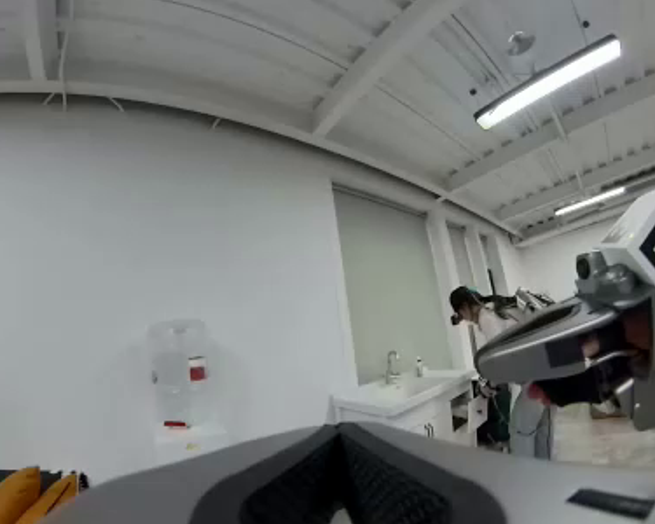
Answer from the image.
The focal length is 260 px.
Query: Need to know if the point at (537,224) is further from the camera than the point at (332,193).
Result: yep
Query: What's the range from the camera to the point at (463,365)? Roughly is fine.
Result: The camera depth at the point at (463,365) is 2.6 meters.
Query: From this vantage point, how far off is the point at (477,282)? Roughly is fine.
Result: From the lens, the point at (477,282) is about 3.6 meters away.
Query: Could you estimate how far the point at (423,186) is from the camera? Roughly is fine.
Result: The z-distance from the camera to the point at (423,186) is 2.8 meters.
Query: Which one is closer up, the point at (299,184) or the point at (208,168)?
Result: Of the point at (299,184) and the point at (208,168), the shallower in depth is the point at (208,168).
